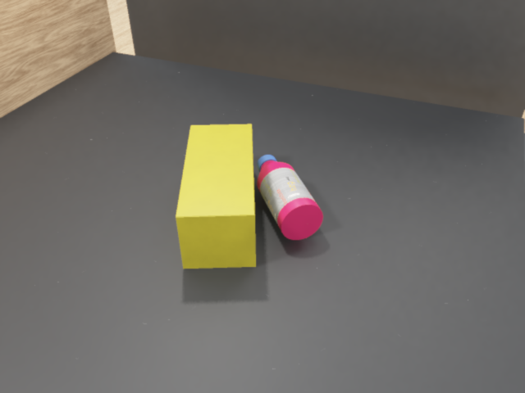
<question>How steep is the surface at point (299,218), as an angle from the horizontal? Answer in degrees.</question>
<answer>~90°.</answer>
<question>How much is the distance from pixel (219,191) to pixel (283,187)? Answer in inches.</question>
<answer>~3.7 in.</answer>
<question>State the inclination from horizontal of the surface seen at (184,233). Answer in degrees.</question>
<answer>~90°.</answer>
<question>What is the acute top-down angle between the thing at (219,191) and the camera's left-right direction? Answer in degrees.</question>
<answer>~88°.</answer>
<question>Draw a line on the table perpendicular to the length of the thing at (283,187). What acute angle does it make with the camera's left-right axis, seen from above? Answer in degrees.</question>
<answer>~18°.</answer>
